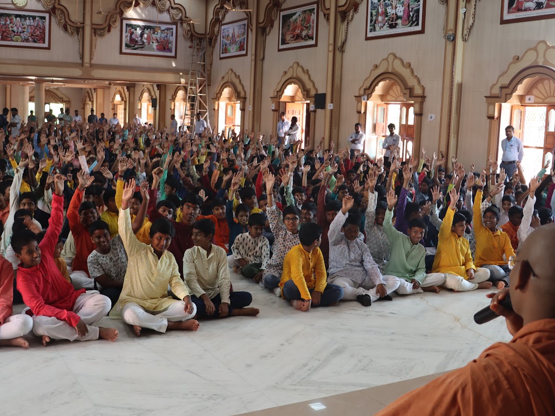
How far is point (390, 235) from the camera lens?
5.76m

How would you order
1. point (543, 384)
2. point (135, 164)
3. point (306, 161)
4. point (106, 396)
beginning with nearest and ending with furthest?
1. point (543, 384)
2. point (106, 396)
3. point (135, 164)
4. point (306, 161)

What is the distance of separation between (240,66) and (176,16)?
2991mm

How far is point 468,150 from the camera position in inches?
473

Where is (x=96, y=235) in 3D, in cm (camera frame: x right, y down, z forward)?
(-135, 20, 475)

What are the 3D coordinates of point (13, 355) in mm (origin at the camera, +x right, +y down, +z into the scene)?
(-1562, 875, 3754)

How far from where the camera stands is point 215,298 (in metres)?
4.76

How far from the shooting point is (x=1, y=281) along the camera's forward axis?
12.9 ft

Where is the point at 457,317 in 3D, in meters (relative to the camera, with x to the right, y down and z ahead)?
(1.35, 0.82, 4.94)

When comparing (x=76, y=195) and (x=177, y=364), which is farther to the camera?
(x=76, y=195)

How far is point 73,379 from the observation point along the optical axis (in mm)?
3444

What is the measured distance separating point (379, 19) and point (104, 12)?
8.96 m

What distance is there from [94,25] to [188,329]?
16.3 m

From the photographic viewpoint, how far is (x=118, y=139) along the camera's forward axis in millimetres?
12747

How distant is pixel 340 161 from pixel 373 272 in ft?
15.7

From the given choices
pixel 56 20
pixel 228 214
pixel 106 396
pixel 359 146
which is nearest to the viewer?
pixel 106 396

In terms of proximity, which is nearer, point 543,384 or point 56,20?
point 543,384

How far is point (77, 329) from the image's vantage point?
156 inches

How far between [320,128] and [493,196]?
9029 millimetres

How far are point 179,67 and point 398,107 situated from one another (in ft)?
28.2

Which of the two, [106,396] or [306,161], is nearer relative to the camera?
[106,396]

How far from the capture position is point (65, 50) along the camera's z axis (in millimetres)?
18629

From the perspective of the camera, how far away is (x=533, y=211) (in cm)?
634
